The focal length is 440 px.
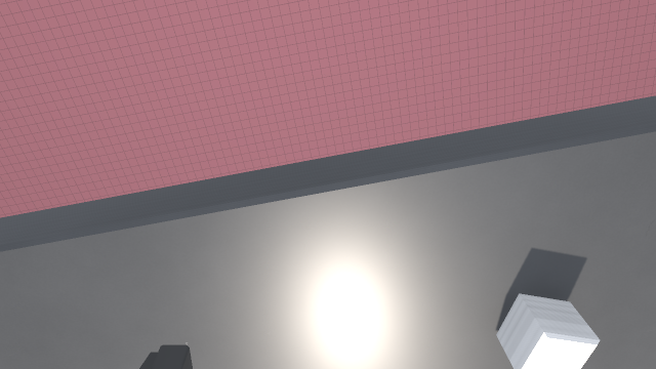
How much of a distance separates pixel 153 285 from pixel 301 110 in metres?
0.972

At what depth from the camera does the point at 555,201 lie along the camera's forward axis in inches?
6.77

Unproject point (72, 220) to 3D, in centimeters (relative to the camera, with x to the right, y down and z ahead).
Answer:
(-10.4, 1.5, 17.8)

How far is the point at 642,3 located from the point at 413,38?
0.553 m

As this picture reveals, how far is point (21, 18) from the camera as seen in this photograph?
0.993 m

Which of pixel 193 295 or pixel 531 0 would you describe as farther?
pixel 531 0

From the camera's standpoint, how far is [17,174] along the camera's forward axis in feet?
3.820

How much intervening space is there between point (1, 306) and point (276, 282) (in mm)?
115

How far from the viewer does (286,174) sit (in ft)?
0.591

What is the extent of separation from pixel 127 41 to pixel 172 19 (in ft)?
0.399

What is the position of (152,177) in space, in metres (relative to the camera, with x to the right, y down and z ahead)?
(-0.479, -0.018, 1.188)

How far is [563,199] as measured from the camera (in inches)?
6.76

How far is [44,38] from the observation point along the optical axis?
1.014 m

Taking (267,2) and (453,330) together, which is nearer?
(453,330)

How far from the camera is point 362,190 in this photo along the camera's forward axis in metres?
0.165

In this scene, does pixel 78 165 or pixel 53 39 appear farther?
pixel 78 165

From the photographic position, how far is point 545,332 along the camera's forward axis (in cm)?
17.1
